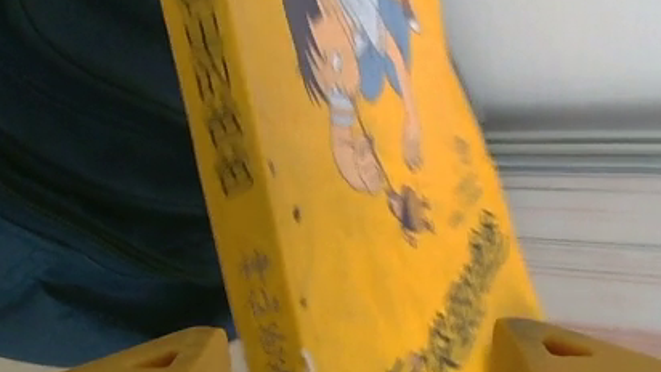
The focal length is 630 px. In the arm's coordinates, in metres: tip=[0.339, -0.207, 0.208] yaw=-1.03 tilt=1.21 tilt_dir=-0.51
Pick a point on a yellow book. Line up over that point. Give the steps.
Yellow book: at (324, 95)
Spot straight below the gripper: (271, 338)
Error right in the image ≈ 0.031 m
Error up in the image ≈ 0.041 m
Image right, in the arm's axes = (cos(yaw), sin(yaw)) = (cos(-1.03), sin(-1.03)) = (0.515, -0.857)
Image up, in the arm's axes = (-sin(yaw), cos(yaw)) = (0.857, 0.515)
Move = error right × image right + error up × image up = 0.031 × (0.515, -0.857) + 0.041 × (0.857, 0.515) = (0.051, -0.005) m
Target = tip + move = (0.339, -0.207) + (0.051, -0.005) = (0.390, -0.212) m
Distance to move = √(0.051² + (-0.005)²) = 0.051 m
Lined up before the move (within 0.02 m)? 0.051 ≥ 0.02, so no
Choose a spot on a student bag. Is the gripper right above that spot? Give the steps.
Student bag: at (20, 111)
Spot straight below the gripper: (271, 338)
Error right in the image ≈ 0.054 m, ignoring height (the point only appears left of the landing spot because of the viewpoint)
Error up in the image ≈ 0.041 m
Image right, in the arm's axes = (cos(yaw), sin(yaw)) = (cos(-1.03), sin(-1.03)) = (0.515, -0.857)
Image up, in the arm's axes = (-sin(yaw), cos(yaw)) = (0.857, 0.515)
Move = error right × image right + error up × image up = 0.054 × (0.515, -0.857) + 0.041 × (0.857, 0.515) = (0.063, -0.025) m
Target = tip + move = (0.339, -0.207) + (0.063, -0.025) = (0.402, -0.232) m
Distance to move = √(0.063² + (-0.025)²) = 0.068 m
Lined up (within 0.02 m)? 0.068 ≥ 0.02, so no
